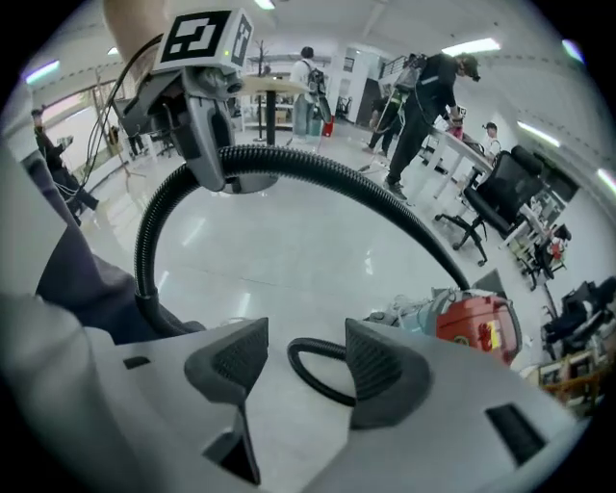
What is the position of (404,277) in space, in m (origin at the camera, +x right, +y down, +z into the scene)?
(0.547, 0.155, 0.725)

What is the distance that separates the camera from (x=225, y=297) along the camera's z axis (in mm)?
571

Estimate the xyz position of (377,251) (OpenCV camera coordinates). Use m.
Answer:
(0.421, 0.009, 0.823)

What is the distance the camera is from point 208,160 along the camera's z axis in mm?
109

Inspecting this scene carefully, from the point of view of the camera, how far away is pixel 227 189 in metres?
1.074

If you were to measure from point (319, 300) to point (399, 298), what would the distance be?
1.373 ft

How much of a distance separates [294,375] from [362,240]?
30.48 inches

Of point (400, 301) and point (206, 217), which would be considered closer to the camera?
point (400, 301)

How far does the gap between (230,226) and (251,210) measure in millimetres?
189

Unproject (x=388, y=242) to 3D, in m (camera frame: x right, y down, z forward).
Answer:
(0.533, -0.053, 0.888)

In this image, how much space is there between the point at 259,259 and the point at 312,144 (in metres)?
2.423

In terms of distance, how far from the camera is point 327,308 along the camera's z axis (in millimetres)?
592

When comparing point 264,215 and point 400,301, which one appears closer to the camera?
point 400,301

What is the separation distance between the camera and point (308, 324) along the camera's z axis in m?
0.544

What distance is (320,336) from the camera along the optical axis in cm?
51.9

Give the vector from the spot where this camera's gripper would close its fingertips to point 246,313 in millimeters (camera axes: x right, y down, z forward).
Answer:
(-238, 204, 436)

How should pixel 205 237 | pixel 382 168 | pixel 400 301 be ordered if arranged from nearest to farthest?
1. pixel 400 301
2. pixel 205 237
3. pixel 382 168

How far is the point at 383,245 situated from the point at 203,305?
1.024 meters

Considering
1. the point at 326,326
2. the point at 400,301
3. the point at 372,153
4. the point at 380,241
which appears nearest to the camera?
the point at 326,326

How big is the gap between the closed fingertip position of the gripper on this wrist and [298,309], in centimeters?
51.1

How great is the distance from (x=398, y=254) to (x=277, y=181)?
3.667ft

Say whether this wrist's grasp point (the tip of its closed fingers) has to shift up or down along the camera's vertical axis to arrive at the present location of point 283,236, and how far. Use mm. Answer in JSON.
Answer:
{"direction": "up", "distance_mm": 131}

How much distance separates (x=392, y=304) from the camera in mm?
621

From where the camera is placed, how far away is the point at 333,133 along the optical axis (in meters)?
3.370

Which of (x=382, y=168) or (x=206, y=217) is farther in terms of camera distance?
(x=382, y=168)

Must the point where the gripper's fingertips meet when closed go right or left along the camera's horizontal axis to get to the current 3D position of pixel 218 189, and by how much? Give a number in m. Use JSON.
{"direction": "left", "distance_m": 0.086}

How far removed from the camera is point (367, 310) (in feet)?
1.966
